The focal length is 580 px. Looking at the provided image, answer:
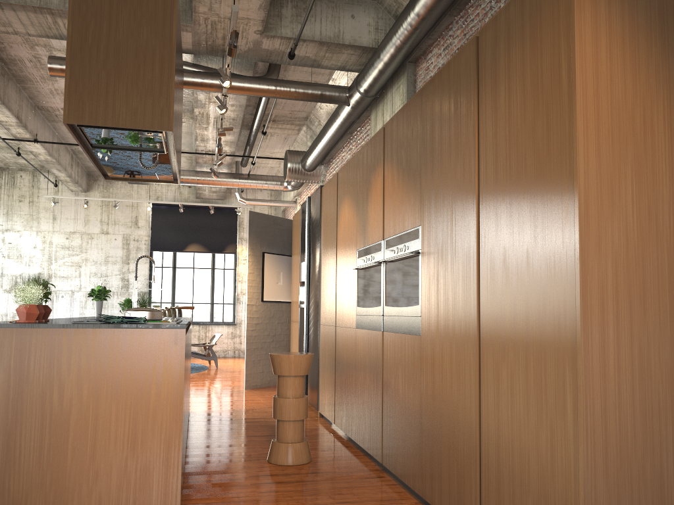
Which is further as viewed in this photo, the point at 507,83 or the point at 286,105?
the point at 286,105

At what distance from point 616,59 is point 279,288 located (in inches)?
341

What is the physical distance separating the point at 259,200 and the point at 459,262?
11.7 m

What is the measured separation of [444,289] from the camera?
12.4ft

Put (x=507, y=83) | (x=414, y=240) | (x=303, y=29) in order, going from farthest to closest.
(x=303, y=29) → (x=414, y=240) → (x=507, y=83)

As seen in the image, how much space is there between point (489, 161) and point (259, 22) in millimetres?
4472

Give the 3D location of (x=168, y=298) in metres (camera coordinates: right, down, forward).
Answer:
(-4.91, 0.79, 17.02)

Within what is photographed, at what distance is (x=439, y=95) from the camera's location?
3.96m

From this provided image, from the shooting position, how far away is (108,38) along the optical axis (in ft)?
12.2

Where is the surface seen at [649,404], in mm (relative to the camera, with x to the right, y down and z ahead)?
(1333, 569, 2485)

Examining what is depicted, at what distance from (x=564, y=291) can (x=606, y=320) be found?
205 mm

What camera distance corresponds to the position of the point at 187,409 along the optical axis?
6.07 meters

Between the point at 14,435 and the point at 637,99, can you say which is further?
the point at 14,435

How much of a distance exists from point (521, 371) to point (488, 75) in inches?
64.9

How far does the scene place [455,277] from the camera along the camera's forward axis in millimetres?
3622

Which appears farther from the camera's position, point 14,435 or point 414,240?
point 414,240

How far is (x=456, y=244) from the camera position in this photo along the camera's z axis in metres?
3.63

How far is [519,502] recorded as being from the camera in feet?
9.33

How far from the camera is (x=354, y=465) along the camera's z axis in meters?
5.16

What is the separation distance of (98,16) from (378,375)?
3.45m

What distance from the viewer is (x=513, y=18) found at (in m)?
3.04

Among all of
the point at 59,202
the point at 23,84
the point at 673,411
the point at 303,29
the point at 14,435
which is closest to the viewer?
the point at 673,411

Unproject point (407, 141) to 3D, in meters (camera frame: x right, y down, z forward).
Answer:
(0.55, -1.02, 4.55)
